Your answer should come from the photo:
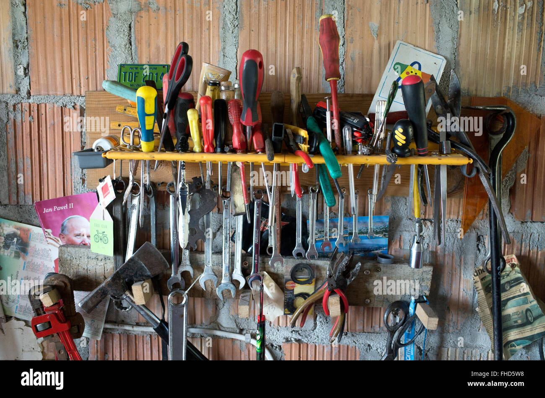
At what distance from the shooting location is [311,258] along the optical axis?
940mm

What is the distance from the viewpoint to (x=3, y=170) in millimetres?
1032

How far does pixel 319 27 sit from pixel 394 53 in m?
0.21

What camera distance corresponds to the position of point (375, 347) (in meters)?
1.05

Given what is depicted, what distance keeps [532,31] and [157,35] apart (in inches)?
38.0

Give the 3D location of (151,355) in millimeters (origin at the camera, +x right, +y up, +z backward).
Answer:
(-368, -476, -1092)

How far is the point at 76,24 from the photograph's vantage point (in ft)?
3.20

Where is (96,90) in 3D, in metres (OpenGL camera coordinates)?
(-0.48, 0.29, -0.98)

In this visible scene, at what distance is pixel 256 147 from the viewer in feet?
2.49

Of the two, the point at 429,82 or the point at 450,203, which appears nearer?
the point at 429,82

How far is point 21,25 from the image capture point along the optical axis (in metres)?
0.98

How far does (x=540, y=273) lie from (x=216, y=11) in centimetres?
112

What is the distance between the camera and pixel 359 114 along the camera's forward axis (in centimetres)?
81

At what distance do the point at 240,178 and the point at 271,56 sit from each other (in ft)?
1.11

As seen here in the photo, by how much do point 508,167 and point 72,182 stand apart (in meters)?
1.19

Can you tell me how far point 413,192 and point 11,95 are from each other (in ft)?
3.65

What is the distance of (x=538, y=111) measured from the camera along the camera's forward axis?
0.93m

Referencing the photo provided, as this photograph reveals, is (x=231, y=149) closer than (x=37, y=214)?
Yes

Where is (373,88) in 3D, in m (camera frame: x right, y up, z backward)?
(0.26, 0.29, -0.94)
